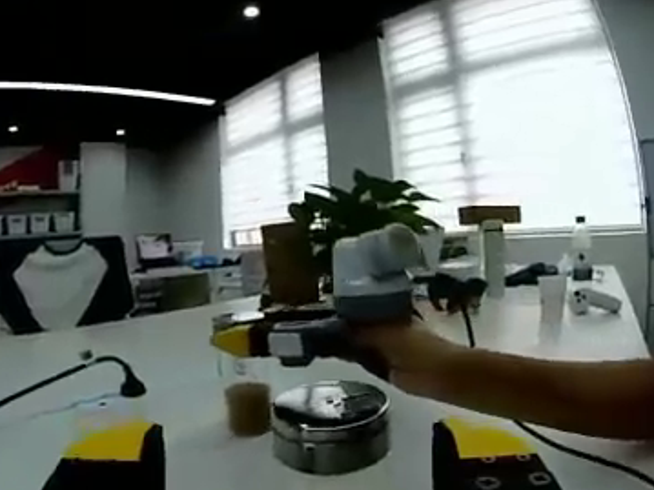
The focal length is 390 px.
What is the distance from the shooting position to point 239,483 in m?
0.26

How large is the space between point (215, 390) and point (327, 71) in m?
3.14

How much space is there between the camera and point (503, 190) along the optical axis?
2.24m

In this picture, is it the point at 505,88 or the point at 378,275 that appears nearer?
the point at 378,275

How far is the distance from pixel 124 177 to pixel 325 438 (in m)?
5.47

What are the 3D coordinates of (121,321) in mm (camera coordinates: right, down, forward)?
(-588, 217, 970)

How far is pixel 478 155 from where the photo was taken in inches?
91.98

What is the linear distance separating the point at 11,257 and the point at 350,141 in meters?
2.55

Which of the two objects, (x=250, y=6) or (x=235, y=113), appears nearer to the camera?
(x=250, y=6)

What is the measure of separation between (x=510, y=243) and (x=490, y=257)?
1.30 metres

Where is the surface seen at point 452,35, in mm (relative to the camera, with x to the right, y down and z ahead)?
(912, -1488, 2337)

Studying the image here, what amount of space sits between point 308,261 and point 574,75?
6.716ft

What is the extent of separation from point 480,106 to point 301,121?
170.7 cm

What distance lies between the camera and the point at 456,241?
188.8 cm

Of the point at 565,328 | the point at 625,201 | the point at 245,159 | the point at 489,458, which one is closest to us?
the point at 489,458

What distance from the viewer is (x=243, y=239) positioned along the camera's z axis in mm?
4116

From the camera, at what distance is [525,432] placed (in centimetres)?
30.2

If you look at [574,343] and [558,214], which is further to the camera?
[558,214]

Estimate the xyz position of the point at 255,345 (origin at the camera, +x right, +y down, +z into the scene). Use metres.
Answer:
(-0.060, 0.086, 0.317)

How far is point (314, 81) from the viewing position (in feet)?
10.73

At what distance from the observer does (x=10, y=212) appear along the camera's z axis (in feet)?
11.56

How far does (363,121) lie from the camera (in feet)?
9.48

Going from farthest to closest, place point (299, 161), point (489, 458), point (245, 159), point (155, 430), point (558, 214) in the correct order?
point (245, 159), point (299, 161), point (558, 214), point (155, 430), point (489, 458)
